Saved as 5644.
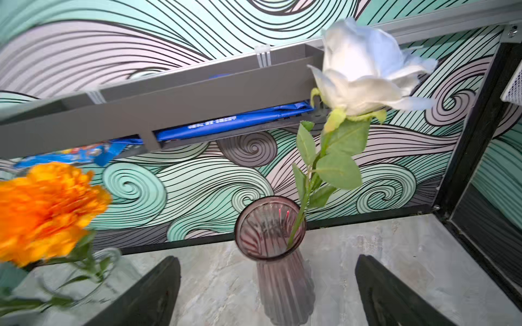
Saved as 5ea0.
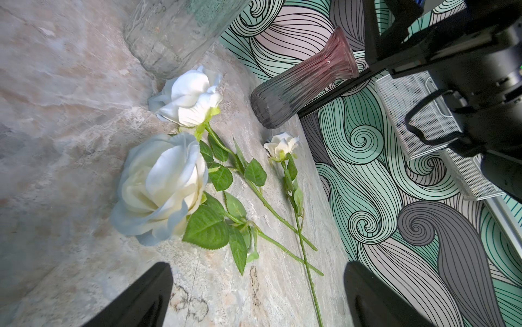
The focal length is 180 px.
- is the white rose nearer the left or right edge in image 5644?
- Right
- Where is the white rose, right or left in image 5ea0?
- Left
